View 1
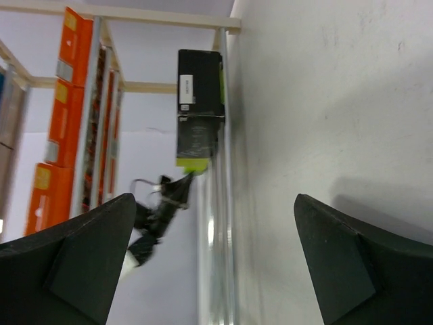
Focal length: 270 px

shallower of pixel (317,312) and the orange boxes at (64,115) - Pixel (317,312)
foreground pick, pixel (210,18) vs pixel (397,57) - Pixel (397,57)
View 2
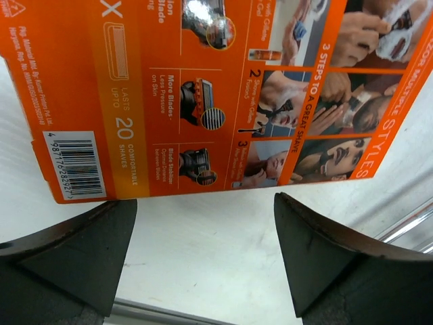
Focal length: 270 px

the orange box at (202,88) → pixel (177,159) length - 3.3cm
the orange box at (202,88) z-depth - 9.7cm
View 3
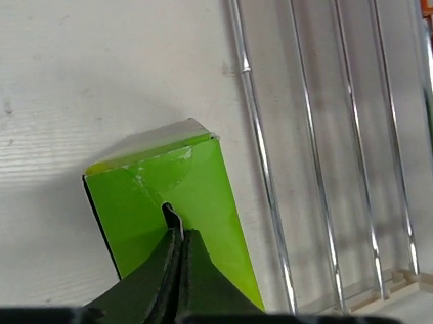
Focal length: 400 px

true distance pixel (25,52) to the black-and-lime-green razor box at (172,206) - 23.1cm
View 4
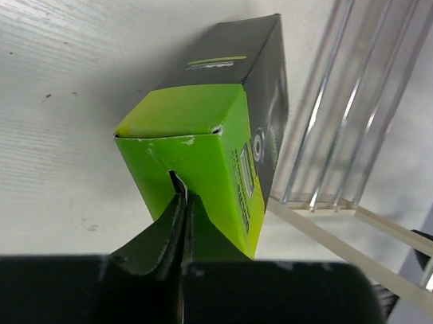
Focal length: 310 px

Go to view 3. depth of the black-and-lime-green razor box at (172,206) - 13.8cm
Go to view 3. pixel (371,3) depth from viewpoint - 46.7cm
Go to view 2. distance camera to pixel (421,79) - 12.0cm
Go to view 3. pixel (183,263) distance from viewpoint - 10.7cm
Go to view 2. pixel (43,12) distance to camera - 7.4cm
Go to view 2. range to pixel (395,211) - 23.4cm
